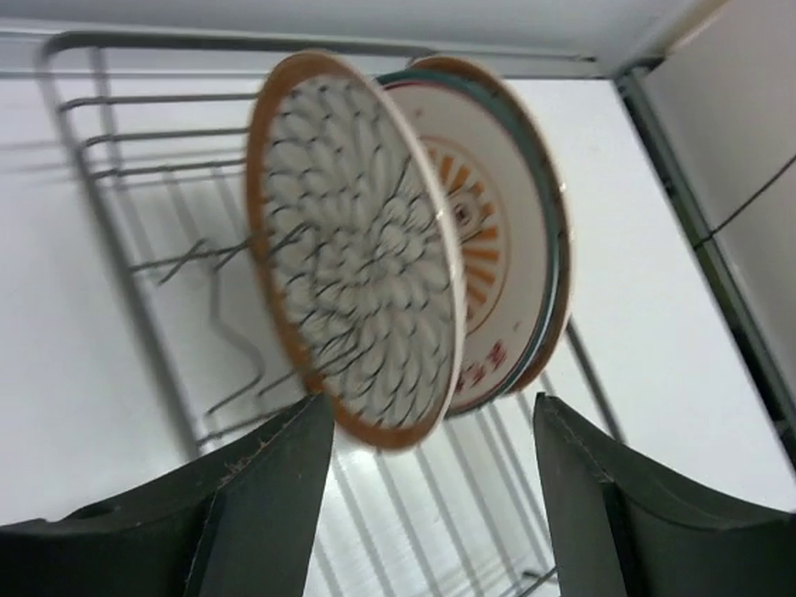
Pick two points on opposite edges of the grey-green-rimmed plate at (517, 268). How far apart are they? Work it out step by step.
Actual size ≈ 16.0 cm
Edge pixels: (455, 77), (517, 380)
Apparent size = √((517 - 455)² + (380 - 77)²) = 309 px
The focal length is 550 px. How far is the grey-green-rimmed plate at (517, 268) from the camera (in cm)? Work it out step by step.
Distance = focal length · actual size / apparent size = 550 · 16.0 / 309 = 28.5 cm
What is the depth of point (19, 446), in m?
0.282
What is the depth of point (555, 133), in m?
0.623
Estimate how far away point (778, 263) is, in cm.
83.4
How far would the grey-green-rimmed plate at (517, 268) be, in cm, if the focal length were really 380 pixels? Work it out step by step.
Distance = focal length · actual size / apparent size = 380 · 16.0 / 309 = 19.7 cm
